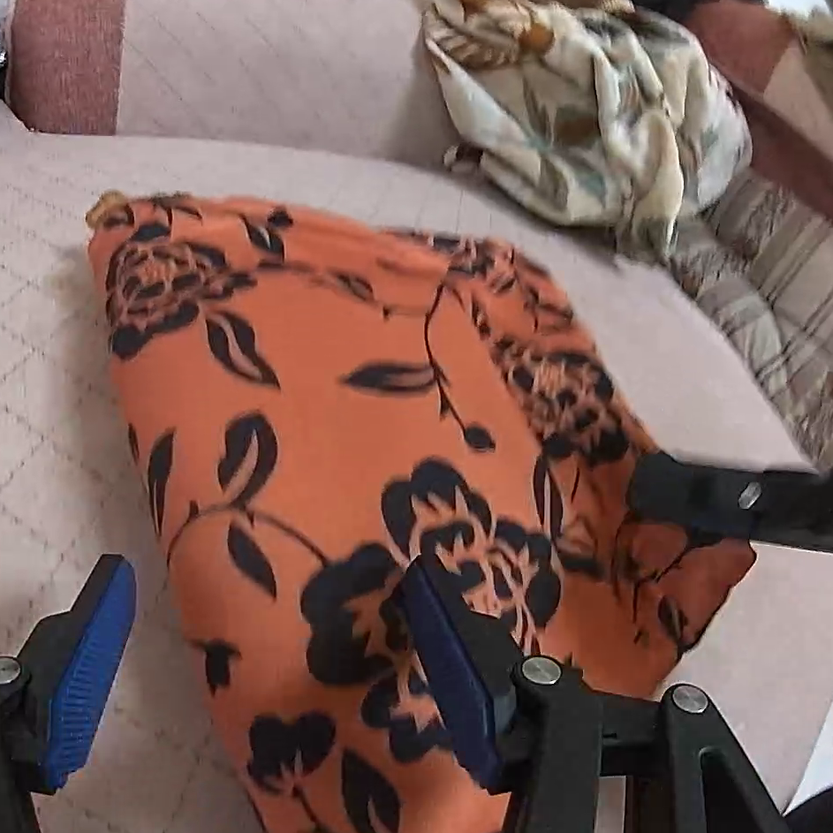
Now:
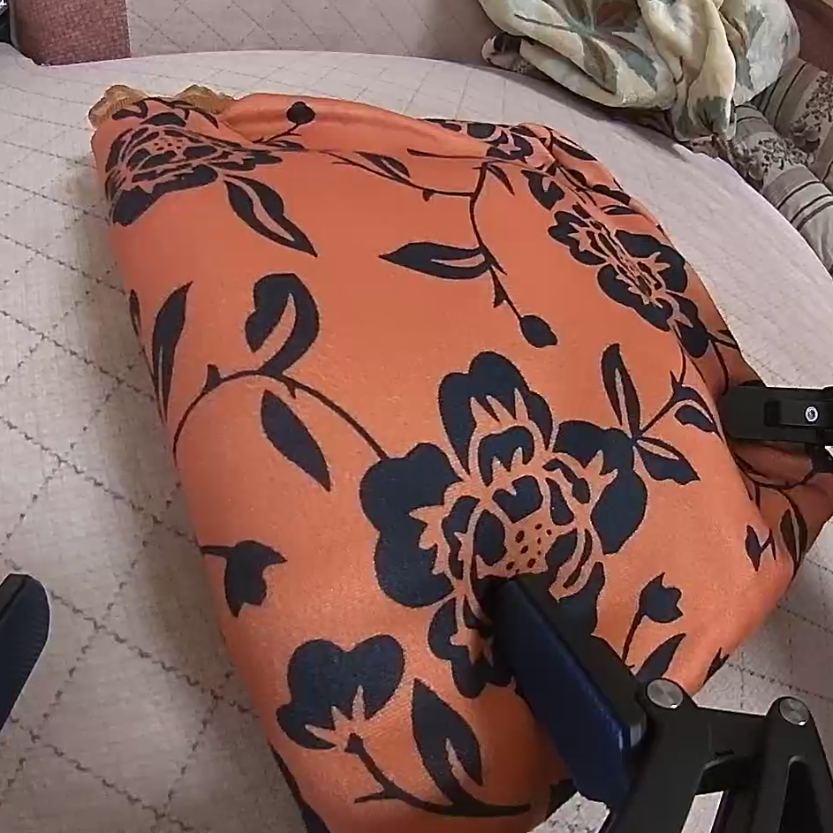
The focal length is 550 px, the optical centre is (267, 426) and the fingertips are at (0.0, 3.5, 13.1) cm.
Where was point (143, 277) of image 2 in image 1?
[138, 415]
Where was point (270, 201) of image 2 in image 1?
[244, 336]
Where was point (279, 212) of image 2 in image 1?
[251, 346]
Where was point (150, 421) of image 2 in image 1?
[140, 530]
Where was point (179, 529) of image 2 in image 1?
[167, 625]
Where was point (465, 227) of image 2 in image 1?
[418, 345]
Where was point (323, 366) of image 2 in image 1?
[279, 493]
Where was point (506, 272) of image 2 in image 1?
[453, 385]
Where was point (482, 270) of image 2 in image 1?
[431, 385]
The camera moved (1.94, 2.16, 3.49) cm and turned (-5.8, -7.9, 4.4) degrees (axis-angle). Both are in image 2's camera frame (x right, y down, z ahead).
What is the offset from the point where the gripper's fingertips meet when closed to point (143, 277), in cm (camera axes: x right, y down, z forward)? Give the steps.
Match in image 1: (138, 415)
Lens distortion: too large to triangulate
Estimated depth ≈ 13.7 cm
Right of the camera ≈ -3.2 cm
Down from the camera ≈ -3.9 cm
Offset = (right, down, depth) - fingertips = (-3.2, -3.9, 13.7) - (0.0, 3.5, 13.1) = (-3.2, -7.4, 0.6) cm
If I closed now, would that point be between the fingertips? no
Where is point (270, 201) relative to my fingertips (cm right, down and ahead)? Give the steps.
Match in image 1: (244, 336)
Lens distortion: too large to triangulate
Estimated depth ≈ 14.1 cm
Right of the camera ≈ 0.1 cm
Down from the camera ≈ -6.1 cm
Offset = (right, down, depth) - fingertips = (0.1, -6.1, 14.1) - (0.0, 3.5, 13.1) = (0.1, -9.6, 1.0) cm
If I closed now, would that point be between the fingertips? no
